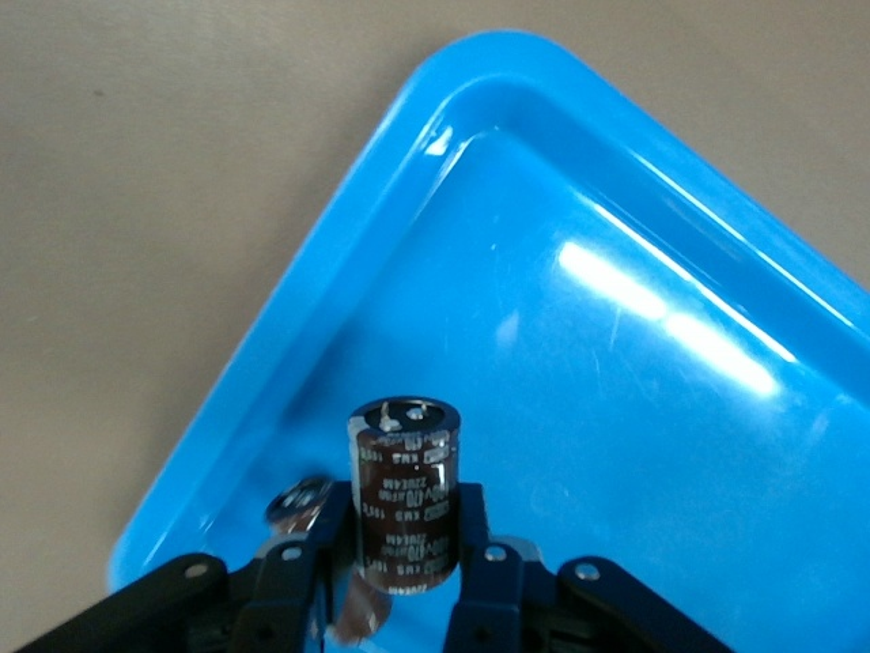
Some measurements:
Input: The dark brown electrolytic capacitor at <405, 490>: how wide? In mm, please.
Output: 28 mm or so.
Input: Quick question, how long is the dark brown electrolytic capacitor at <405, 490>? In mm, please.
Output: About 53 mm.
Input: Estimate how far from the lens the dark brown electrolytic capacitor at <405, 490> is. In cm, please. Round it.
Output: Somewhere near 13 cm.
